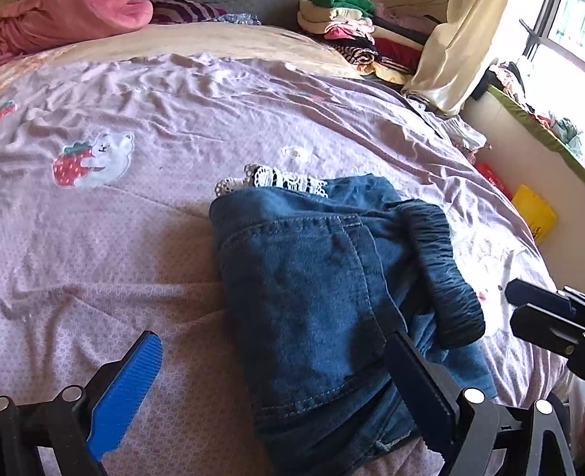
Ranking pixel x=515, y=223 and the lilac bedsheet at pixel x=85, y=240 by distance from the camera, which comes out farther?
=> Pixel x=515, y=223 sits farther back.
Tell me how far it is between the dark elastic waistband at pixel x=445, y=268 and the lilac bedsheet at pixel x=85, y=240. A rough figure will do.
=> About 247 millimetres, straight-line.
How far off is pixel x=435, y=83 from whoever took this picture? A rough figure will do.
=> Looks like 1392 millimetres.
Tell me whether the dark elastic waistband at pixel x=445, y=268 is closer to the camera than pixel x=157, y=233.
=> yep
